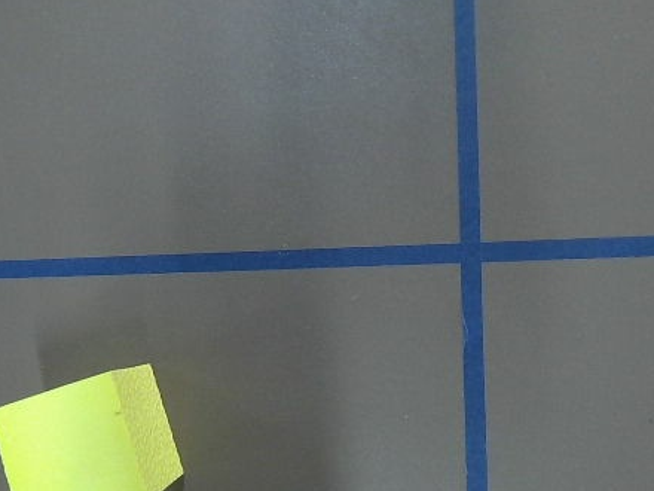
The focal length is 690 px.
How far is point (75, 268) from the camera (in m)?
0.370
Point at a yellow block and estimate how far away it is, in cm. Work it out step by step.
Pixel: (86, 447)
Edge pixels: (6, 473), (168, 424)
Size in pixels = √((168 − 6)² + (473 − 424)²) = 169 px
Physical size ≈ 8.1 cm
Distance = focal length × physical size / size in pixels = 690 × 8.1 / 169 = 33.1 cm
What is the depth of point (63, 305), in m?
0.371
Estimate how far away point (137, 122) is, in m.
0.365
